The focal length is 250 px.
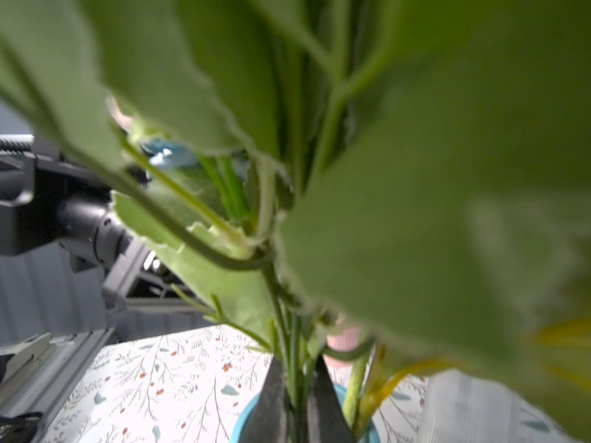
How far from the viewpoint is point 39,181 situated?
18.4cm

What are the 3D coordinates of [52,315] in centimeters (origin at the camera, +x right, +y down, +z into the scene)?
(-52.3, 19.0, 54.7)

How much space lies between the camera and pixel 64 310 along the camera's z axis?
21.61 inches

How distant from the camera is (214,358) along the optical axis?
0.469 meters

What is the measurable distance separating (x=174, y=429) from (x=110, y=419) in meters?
0.101

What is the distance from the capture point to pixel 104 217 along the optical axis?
18.5cm

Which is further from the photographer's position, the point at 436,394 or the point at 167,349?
the point at 167,349

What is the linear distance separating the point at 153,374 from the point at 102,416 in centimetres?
7.9

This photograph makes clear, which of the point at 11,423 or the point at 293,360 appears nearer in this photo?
the point at 293,360

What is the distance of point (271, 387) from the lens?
0.072 meters

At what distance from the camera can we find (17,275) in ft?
1.722

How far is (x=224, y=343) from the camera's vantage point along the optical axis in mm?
504

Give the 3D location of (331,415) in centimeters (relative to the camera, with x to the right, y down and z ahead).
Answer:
(0.9, 4.5, 6.3)

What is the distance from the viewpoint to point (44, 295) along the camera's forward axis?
53.8 centimetres

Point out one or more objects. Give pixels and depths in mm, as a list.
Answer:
- thin green stem (294, 364): 78 mm

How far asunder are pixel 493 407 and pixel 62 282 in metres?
0.738

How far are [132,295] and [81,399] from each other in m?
0.447

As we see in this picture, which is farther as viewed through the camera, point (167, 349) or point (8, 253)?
point (167, 349)
